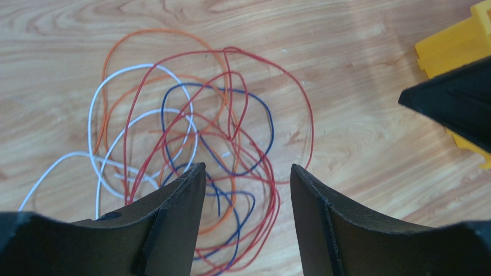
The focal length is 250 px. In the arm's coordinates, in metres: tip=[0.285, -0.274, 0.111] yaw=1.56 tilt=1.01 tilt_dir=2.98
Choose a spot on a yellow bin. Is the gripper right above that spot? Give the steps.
Yellow bin: at (457, 46)
Where the gripper would land: (224, 170)
Offset right in the image ≈ 0.239 m
Offset up in the image ≈ 0.134 m
Image right, in the arm's axes = (cos(yaw), sin(yaw)) = (cos(1.56), sin(1.56)) = (0.011, 1.000)
Image up, in the arm's axes = (-sin(yaw), cos(yaw)) = (-1.000, 0.011)
Move = offset right * image right + offset up * image up = 0.239 * (0.011, 1.000) + 0.134 * (-1.000, 0.011) = (-0.131, 0.240) m
Goal = tip + move = (0.285, -0.274) + (-0.131, 0.240) = (0.154, -0.034) m
Distance to move = sqrt((-0.131)^2 + 0.240^2) = 0.273 m
Lined up (within 0.02 m)? 0.273 >= 0.02, so no
